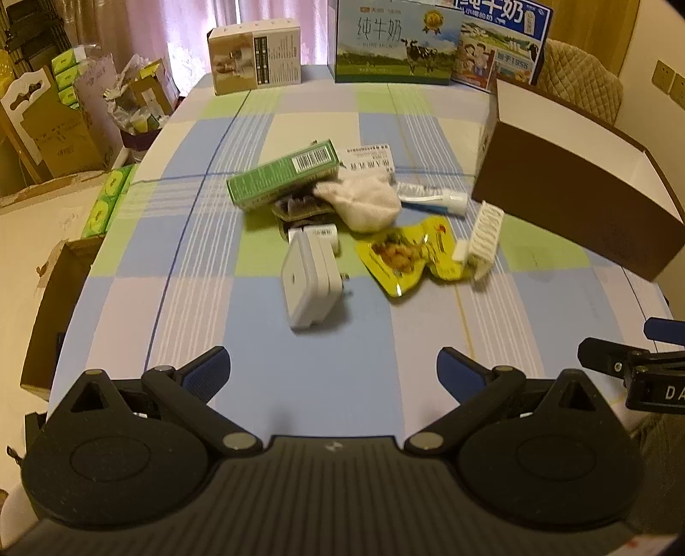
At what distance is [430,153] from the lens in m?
0.45

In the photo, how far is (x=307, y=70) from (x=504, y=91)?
1.441 ft

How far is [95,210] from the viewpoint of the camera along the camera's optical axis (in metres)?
0.62

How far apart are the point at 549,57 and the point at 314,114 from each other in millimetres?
664

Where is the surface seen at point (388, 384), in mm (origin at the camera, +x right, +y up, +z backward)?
(43, -90, -245)

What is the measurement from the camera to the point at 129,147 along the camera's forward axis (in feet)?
3.18

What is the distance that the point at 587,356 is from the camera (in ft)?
0.47

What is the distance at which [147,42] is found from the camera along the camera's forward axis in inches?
42.22

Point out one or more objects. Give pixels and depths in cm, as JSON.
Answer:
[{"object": "green carton", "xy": [283, 173], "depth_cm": 30.6}, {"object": "brown box", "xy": [574, 205], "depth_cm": 30.9}]

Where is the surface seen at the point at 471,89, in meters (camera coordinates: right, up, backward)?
(0.331, 0.443, -0.631)

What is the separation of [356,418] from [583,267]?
34.1cm

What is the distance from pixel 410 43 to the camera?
0.53 meters

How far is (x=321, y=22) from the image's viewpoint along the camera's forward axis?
118.2 cm

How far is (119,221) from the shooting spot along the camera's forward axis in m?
0.35

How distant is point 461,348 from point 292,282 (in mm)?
159

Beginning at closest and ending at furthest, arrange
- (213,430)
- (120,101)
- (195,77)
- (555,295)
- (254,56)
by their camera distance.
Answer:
(213,430), (555,295), (254,56), (120,101), (195,77)

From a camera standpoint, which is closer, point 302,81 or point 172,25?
point 302,81

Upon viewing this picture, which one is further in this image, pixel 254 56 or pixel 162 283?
pixel 254 56
